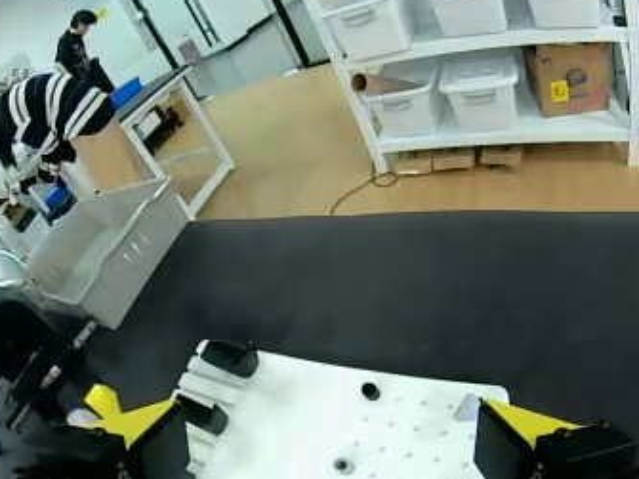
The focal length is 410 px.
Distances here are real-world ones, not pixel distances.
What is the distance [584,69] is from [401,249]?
1369 mm

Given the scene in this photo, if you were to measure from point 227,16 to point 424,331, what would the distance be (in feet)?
12.772

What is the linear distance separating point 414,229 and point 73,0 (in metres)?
4.888

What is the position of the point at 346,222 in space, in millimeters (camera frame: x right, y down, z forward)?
(30, -19, 455)

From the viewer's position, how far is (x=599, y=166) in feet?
4.311

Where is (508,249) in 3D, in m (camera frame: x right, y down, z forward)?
(0.168, 0.007, 0.333)

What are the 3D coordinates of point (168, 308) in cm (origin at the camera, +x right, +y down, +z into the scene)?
(-19.0, 8.4, 47.9)

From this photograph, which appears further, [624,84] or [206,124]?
[206,124]

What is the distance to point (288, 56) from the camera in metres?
3.558

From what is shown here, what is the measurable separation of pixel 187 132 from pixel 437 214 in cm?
357.8

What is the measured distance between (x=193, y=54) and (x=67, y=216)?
366.8 centimetres

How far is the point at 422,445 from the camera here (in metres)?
0.238

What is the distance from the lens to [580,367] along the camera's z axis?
0.754ft

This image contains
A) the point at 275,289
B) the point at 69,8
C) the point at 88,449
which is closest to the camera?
the point at 88,449

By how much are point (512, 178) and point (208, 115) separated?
3.099m

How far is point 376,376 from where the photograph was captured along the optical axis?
0.956ft

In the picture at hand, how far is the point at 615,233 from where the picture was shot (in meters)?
0.290

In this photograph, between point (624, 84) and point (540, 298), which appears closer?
point (540, 298)

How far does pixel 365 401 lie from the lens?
0.920ft

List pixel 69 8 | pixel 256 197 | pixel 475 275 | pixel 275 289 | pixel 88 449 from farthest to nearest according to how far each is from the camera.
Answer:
pixel 69 8 → pixel 256 197 → pixel 275 289 → pixel 475 275 → pixel 88 449

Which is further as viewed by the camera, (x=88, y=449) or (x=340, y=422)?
(x=340, y=422)

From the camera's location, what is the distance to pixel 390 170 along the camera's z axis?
6.001ft

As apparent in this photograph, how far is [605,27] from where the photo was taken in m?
0.948
